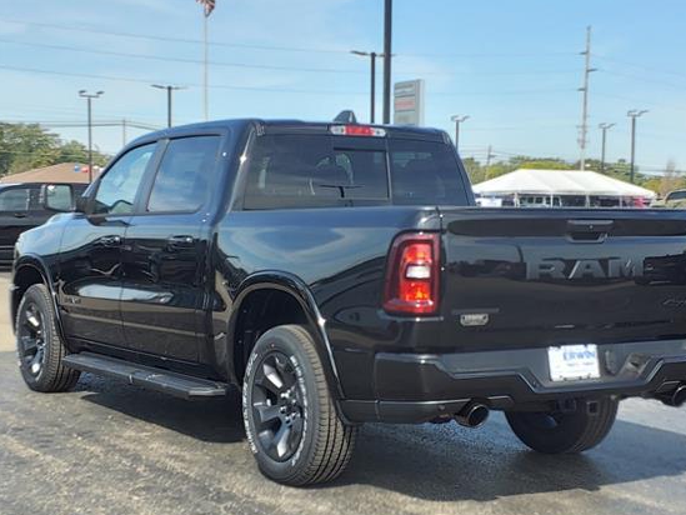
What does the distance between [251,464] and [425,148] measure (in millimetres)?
2477

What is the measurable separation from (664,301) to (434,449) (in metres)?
1.62

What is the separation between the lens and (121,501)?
4198 millimetres

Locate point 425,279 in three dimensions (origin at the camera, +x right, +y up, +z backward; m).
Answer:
(0.35, -0.09, -3.69)

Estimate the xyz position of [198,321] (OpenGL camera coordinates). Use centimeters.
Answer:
(-81, -36, -494)

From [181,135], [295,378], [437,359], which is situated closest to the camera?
[437,359]

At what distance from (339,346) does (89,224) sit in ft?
9.10

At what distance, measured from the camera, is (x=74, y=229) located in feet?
20.4

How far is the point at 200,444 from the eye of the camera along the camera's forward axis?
5.25 m

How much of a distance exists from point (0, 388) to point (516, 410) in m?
4.47

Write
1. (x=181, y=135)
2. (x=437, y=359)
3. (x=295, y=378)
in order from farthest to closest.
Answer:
(x=181, y=135) > (x=295, y=378) > (x=437, y=359)

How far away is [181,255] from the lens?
5061mm

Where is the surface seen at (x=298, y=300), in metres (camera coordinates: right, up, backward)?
(-0.22, -0.21, -4.25)

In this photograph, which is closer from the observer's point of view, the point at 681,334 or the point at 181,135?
the point at 681,334

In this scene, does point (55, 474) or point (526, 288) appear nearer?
point (526, 288)

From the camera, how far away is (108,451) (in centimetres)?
509

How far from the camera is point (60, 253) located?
20.8ft

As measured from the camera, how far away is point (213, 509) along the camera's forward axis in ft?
13.4

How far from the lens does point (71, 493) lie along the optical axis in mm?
4335

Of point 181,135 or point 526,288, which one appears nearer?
point 526,288

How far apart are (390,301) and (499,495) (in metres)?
1.25

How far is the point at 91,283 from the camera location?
5935 mm

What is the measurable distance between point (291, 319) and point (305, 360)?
1.69 ft
